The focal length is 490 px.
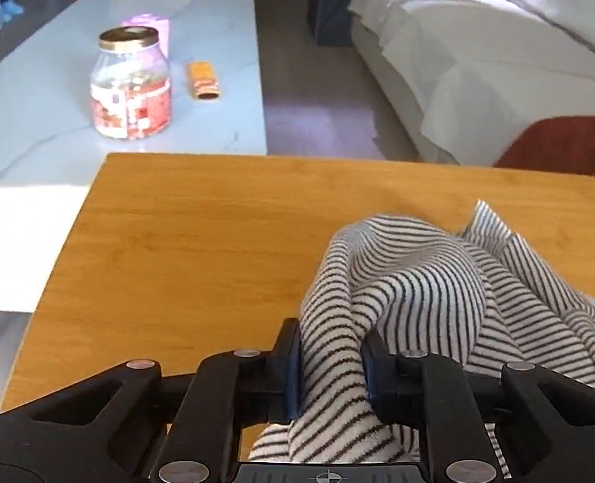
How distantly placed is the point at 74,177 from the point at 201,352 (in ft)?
1.376

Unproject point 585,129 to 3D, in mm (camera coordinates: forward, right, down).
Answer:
(662, 456, -174)

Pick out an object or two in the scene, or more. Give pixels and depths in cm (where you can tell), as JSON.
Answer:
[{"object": "jar", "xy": [129, 84], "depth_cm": 60.1}, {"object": "wooden table", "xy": [208, 240], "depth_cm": 32.9}, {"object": "grey sofa", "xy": [520, 71], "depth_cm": 96.1}, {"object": "black-and-white striped garment", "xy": [428, 298]}, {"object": "white coffee table", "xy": [64, 109], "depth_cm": 71.3}]

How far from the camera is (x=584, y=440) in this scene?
0.062 metres

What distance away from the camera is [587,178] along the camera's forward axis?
44.4 centimetres

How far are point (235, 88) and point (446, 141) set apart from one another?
1.760 feet

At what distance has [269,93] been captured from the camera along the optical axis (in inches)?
70.12

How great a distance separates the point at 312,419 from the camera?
11.4 centimetres

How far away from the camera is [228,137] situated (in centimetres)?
67.7

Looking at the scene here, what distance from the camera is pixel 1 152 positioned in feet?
1.998

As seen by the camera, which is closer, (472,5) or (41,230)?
(41,230)

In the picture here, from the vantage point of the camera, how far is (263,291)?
29.7cm

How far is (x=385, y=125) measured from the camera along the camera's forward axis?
5.354 ft

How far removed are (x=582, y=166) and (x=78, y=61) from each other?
946mm

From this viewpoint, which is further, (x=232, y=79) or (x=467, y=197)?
(x=232, y=79)

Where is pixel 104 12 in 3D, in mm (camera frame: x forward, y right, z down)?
(1197, -559, -641)

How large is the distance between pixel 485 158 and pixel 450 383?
0.923m

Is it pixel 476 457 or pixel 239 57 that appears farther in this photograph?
pixel 239 57
